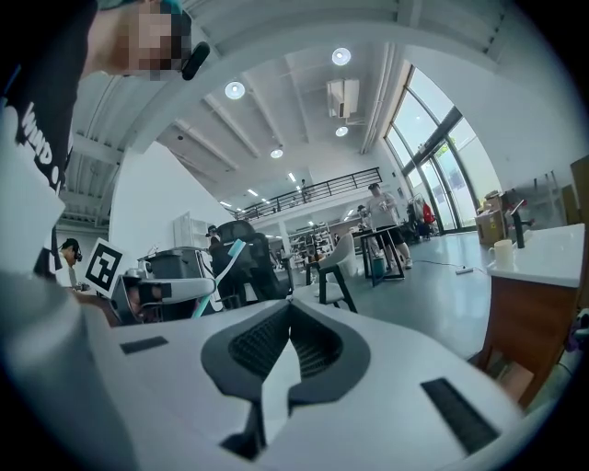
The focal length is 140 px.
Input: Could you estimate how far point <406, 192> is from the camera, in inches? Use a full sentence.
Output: The distance from the camera to point <406, 192> is 169.6 in.
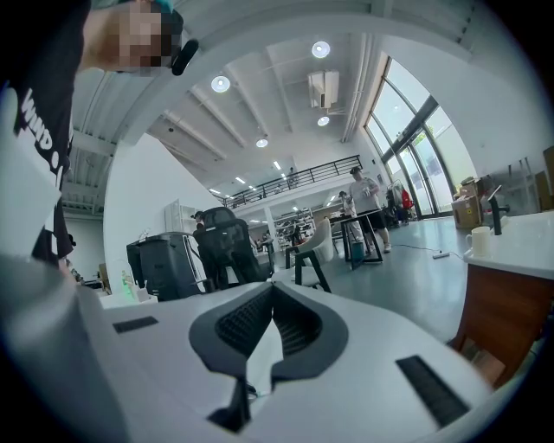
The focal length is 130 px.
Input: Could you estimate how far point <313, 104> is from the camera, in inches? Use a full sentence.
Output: The distance from the camera to point <313, 104> is 152.9 in.
